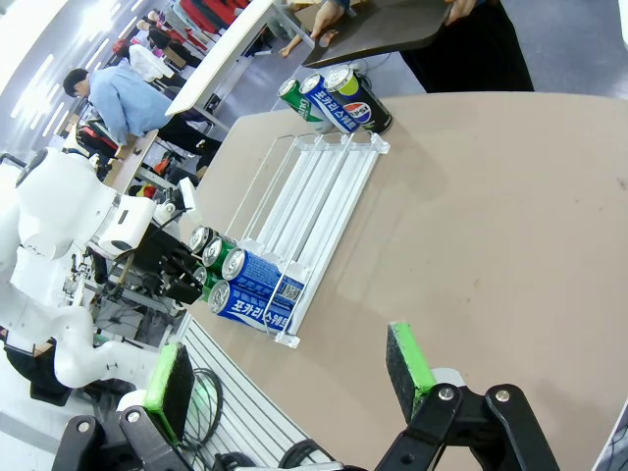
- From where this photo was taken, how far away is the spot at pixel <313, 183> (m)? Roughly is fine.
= 0.69
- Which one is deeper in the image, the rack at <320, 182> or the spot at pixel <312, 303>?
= rack at <320, 182>
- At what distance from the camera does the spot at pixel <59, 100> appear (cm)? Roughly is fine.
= 368
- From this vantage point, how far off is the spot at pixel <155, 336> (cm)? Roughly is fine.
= 288
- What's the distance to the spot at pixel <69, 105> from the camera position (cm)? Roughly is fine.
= 379
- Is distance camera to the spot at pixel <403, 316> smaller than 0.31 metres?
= no
